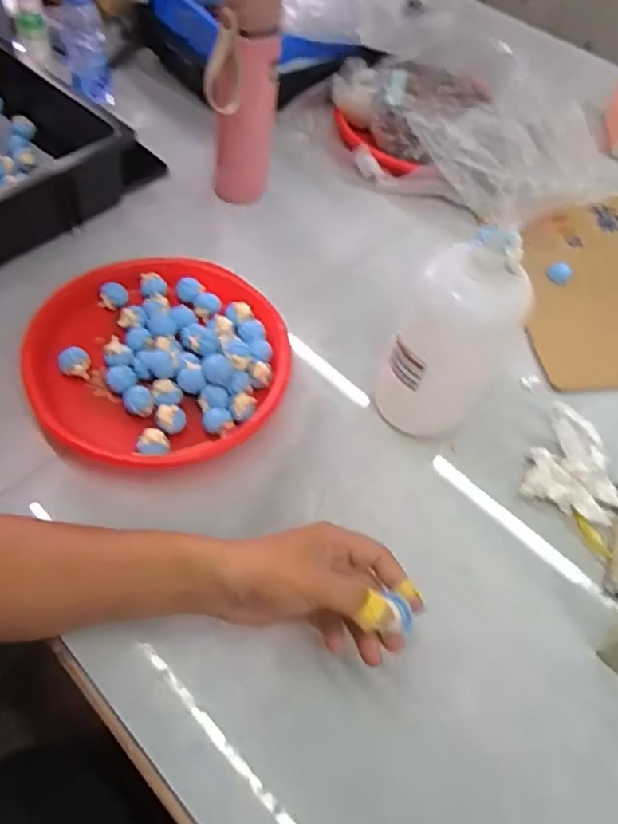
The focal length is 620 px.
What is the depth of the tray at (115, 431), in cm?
59.9
